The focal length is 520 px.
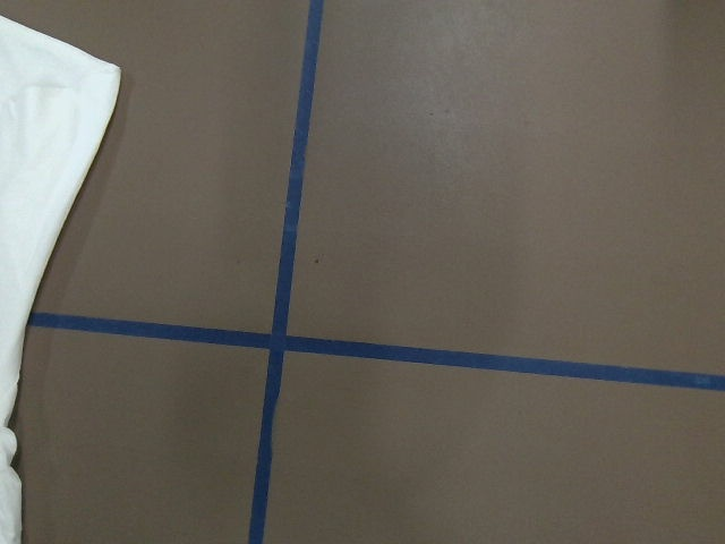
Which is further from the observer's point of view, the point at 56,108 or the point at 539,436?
the point at 56,108

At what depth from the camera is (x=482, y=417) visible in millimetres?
346

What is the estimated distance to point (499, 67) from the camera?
1.210ft

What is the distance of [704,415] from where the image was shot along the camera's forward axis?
341 millimetres

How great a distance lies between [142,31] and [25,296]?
20.6cm

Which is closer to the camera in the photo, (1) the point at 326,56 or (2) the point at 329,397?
(2) the point at 329,397

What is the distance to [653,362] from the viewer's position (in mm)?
345

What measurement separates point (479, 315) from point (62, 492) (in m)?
0.304

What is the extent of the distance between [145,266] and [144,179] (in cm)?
6.2

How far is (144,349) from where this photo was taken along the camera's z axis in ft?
1.174

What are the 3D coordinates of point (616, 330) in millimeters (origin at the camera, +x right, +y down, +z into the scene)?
(168, 40, 348)

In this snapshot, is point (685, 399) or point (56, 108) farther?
point (56, 108)

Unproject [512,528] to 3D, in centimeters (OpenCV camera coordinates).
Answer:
(9.6, 16.7, 33.8)

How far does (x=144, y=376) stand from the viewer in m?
0.356

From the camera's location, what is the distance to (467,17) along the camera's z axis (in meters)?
0.373

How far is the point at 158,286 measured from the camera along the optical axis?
36.2cm

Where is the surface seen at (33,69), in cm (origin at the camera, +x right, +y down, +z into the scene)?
(-24.1, -14.6, 38.0)

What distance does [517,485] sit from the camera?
34.0cm

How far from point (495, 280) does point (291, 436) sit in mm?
172

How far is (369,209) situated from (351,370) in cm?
11.1
